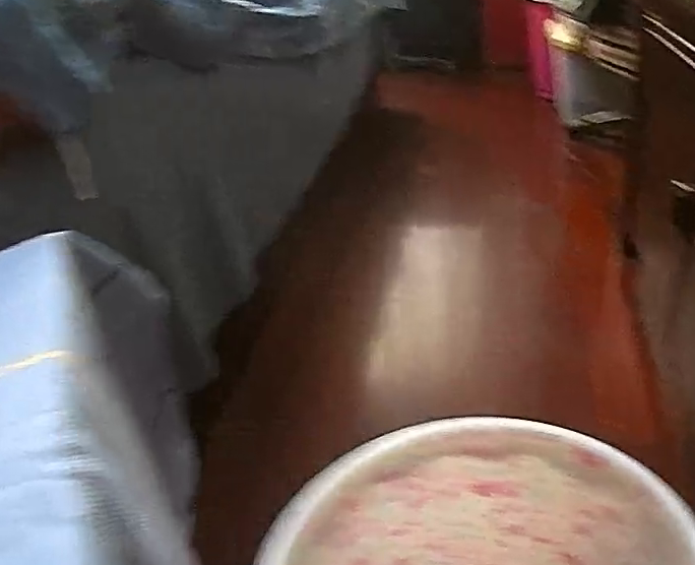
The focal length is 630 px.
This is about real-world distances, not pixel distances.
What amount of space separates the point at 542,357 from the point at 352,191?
29.65 inches

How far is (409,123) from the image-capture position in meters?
2.04

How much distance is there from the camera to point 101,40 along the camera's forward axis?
1.884 ft

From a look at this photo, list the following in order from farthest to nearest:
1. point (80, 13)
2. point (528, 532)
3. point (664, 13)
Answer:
point (664, 13) → point (80, 13) → point (528, 532)

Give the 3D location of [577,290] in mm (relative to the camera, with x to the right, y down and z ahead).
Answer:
(455, -1, 1184)

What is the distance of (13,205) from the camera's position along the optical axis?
0.49m

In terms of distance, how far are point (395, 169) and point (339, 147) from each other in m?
0.25

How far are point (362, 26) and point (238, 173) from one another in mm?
947

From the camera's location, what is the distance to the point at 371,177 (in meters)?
1.67

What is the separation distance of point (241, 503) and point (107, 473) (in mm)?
596

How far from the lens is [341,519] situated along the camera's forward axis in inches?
11.98

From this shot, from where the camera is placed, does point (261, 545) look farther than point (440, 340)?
No

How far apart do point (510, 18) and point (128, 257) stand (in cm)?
225.3

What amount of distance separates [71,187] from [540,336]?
822 mm

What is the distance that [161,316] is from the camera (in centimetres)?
56.1

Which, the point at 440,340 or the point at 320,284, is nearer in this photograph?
the point at 440,340

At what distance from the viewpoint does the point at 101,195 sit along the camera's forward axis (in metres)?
0.56

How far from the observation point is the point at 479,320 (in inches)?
44.08

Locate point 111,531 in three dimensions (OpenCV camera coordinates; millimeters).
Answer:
(-93, 94, 216)

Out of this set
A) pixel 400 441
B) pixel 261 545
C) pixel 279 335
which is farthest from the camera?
pixel 279 335

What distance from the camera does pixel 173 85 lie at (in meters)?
0.74

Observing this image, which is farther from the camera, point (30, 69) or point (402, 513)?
point (30, 69)

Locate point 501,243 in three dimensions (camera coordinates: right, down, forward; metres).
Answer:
(0.336, -0.095, 1.350)
